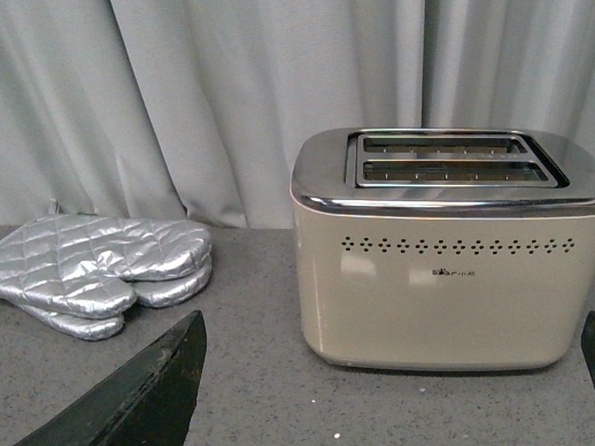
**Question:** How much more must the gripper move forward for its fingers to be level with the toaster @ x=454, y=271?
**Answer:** about 20.3cm

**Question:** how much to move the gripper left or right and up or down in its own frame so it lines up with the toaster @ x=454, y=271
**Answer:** 7.1cm to the right and 13.6cm down

